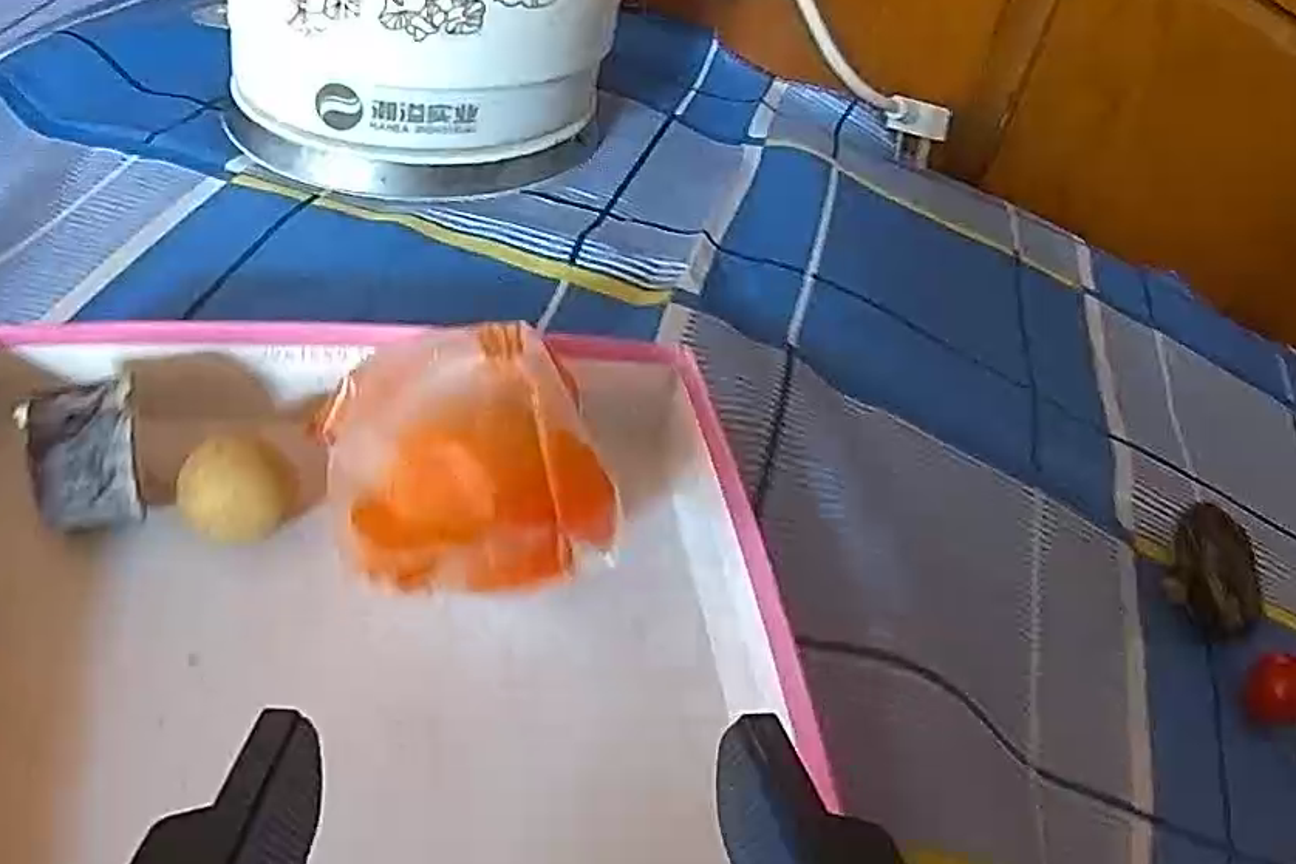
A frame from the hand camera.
Pretend the robot grabs the wooden panelling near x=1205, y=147 and brings it to the small yellow-tan fruit near x=234, y=489. Does the gripper carry it left or right in the frame?
Left
What is the depth of the wooden panelling relative to the small red fruit near x=1282, y=691, as seen from the camera: farther or closer?
Farther
Should the small red fruit near x=1282, y=691 go left or right if it is to be horizontally centred in this photo?
Left
With respect to the small yellow-tan fruit near x=234, y=489, where is the wooden panelling in depth from the camera: farther or closer?
Farther
Is the width of the small yellow-tan fruit near x=234, y=489 greater than 50 millimetres? Answer yes or no.
No
To reach the wooden panelling in this image, which way should the small red fruit near x=1282, y=691 go vertically?
Up
